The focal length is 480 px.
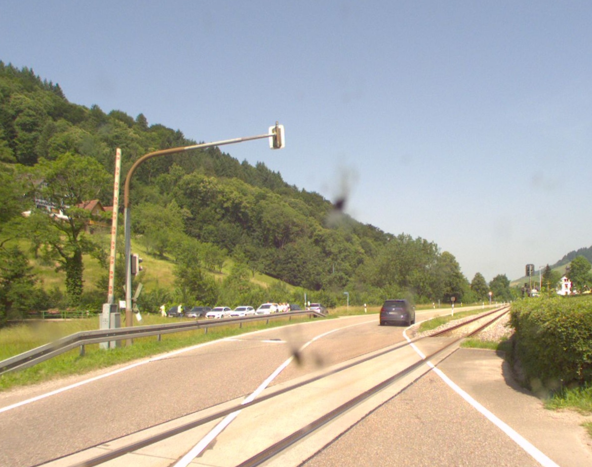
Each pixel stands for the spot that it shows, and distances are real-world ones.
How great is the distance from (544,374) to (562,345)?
2071 millimetres

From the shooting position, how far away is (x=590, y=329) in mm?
6189

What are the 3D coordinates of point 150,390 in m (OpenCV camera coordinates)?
(-2.39, 2.56, 7.66)

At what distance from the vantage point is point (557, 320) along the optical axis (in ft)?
21.3

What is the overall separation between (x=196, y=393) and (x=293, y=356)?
4.96 metres

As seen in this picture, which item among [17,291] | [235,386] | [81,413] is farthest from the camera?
[17,291]

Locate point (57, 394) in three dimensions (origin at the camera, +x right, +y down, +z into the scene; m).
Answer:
(-3.80, 2.55, 7.47)

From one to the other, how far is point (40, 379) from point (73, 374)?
0.73 m

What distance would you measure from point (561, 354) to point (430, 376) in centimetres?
274

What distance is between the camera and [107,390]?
300 inches

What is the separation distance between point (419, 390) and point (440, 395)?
54 cm

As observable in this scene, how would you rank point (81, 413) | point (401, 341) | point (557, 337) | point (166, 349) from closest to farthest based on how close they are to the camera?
point (81, 413)
point (557, 337)
point (166, 349)
point (401, 341)

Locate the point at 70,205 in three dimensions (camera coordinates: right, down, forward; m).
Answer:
(-27.15, -3.03, 59.56)

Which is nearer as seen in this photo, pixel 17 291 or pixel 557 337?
pixel 557 337

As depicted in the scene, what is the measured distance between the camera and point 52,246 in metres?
59.0

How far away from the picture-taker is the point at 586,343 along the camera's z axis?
6.18 m

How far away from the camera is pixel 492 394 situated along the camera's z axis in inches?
268

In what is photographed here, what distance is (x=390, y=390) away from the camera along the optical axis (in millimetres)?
7363

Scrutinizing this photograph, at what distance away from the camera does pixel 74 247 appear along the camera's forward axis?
6091 centimetres

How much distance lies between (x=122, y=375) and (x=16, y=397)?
213 centimetres

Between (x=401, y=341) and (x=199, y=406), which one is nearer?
(x=199, y=406)

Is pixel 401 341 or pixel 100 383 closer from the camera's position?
pixel 100 383

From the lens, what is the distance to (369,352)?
1273 cm
